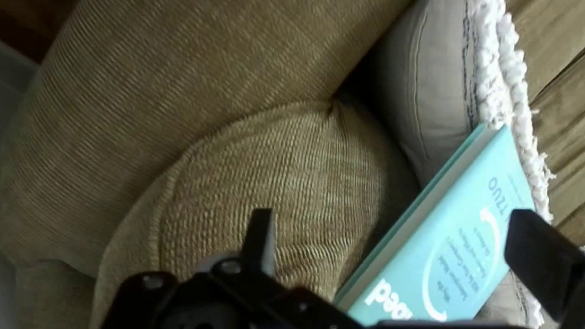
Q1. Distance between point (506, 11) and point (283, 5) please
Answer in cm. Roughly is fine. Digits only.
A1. 57

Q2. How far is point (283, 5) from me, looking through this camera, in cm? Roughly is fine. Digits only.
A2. 34

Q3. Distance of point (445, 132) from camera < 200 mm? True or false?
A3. False.

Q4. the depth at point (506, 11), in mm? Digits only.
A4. 742

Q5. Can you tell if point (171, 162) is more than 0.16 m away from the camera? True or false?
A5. True.

